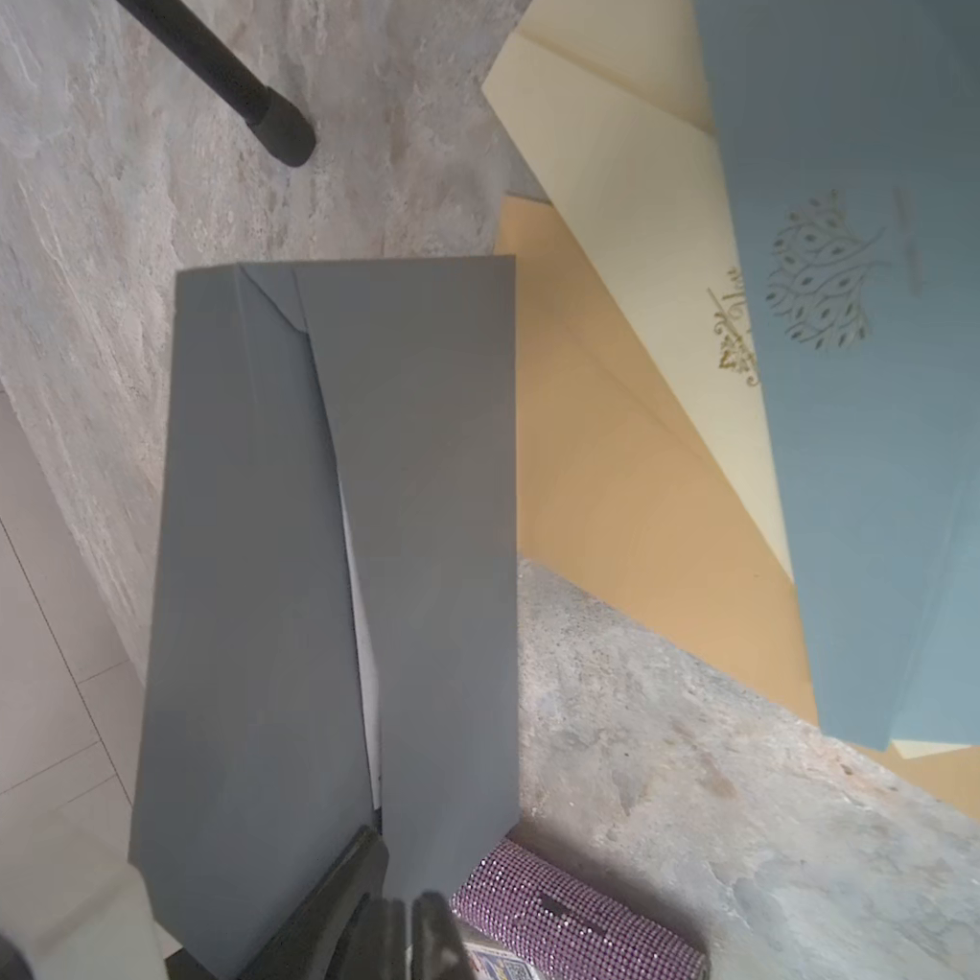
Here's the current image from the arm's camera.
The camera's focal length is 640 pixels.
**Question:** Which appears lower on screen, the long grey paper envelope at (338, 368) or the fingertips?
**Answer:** The fingertips.

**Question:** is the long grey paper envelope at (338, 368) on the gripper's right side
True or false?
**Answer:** False.

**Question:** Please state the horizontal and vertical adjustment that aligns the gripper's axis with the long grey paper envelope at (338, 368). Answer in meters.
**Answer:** Left by 0.02 meters, up by 0.06 meters.

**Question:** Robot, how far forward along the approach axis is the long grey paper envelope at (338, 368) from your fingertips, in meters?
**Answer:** 0.10 meters.

